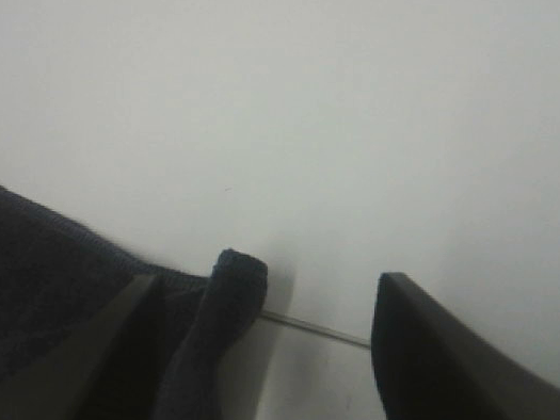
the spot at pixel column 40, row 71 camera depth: 257 mm
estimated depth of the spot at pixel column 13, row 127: 242 mm
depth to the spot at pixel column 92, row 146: 234 mm
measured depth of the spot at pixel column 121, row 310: 98 mm
